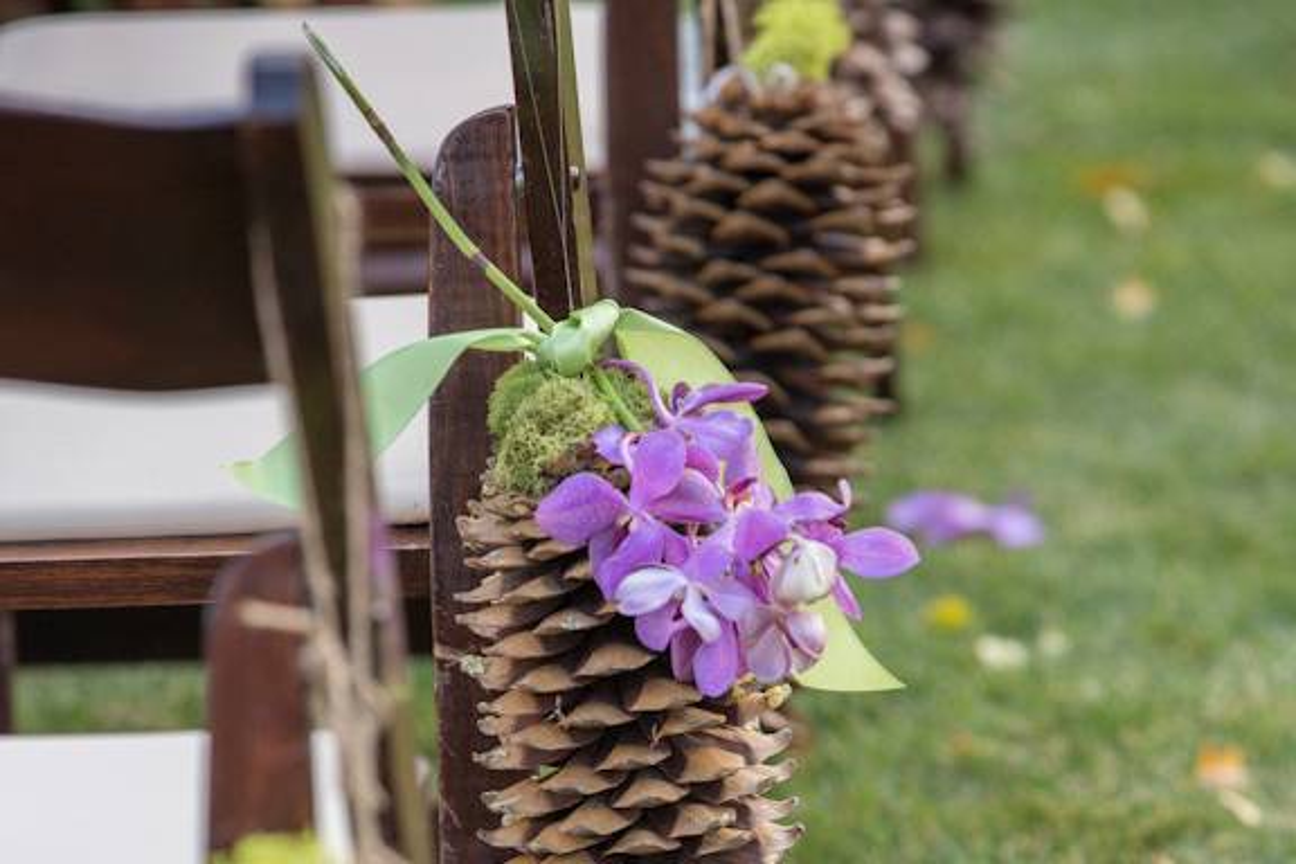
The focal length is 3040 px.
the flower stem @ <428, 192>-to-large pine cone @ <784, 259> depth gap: 44 cm
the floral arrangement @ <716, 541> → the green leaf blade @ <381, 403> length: 12 cm
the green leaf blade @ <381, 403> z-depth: 101 cm
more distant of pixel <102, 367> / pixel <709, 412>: pixel <709, 412>
